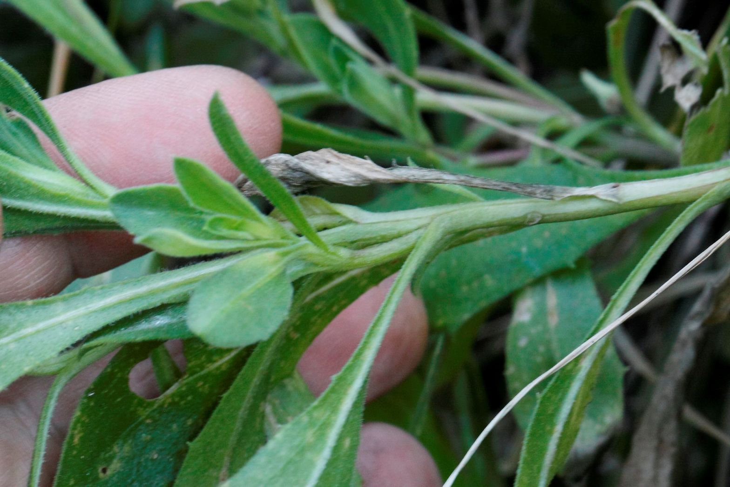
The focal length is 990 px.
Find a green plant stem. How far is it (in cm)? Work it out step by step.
Position in the image: (486, 58)
Edges: (410, 9), (579, 117)
Apparent size = √((579 − 410)² + (117 − 9)²) = 201 px
Real size ≈ 3.2 cm
Distance = focal length × real size ÷ apparent size = 990 × 3.2 ÷ 201 = 15.8 cm
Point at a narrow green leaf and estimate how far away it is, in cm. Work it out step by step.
Position in the image: (553, 340)
Edges: (542, 280), (591, 450)
Apparent size = √((591 − 542)² + (450 − 280)²) = 177 px
Real size ≈ 2.4 cm
Distance = focal length × real size ÷ apparent size = 990 × 2.4 ÷ 177 = 13.4 cm
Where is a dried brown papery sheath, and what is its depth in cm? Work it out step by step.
Position in the image: (370, 172)
Edges: (241, 175), (615, 192)
Apparent size = √((615 − 241)² + (192 − 175)²) = 374 px
Real size ≈ 4.1 cm
Distance = focal length × real size ÷ apparent size = 990 × 4.1 ÷ 374 = 10.9 cm
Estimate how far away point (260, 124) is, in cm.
13.3
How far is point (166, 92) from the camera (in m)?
0.134
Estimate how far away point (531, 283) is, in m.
0.138
